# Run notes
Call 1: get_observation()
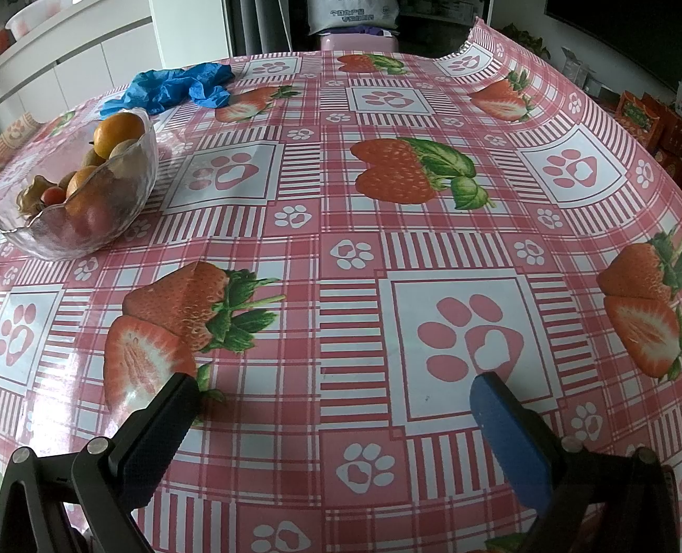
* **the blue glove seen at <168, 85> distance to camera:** 28.0 cm.
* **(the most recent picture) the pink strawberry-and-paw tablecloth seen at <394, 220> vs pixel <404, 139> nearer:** The pink strawberry-and-paw tablecloth seen at <394, 220>.
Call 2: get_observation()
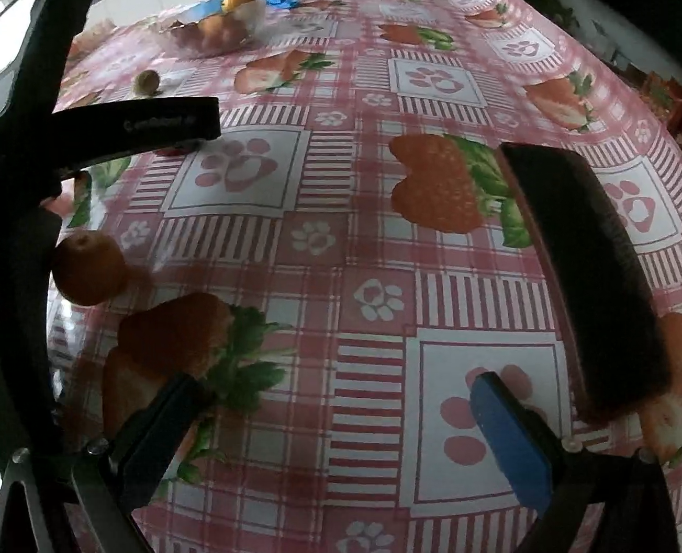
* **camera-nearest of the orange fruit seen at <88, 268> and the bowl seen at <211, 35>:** The orange fruit.
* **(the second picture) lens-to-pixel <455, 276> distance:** 13.5 cm.
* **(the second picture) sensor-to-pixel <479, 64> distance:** 24.7 cm.
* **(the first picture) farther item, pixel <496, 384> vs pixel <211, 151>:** Pixel <211, 151>.
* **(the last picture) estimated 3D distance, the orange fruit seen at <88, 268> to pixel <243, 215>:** 7.9 cm.
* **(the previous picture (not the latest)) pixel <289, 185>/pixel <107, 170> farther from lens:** Pixel <289, 185>.
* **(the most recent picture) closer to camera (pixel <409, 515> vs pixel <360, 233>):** Pixel <409, 515>.
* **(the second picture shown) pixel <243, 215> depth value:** 15.0 cm.
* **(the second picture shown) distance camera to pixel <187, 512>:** 8.6 cm.
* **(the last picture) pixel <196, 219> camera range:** 15.0 cm.
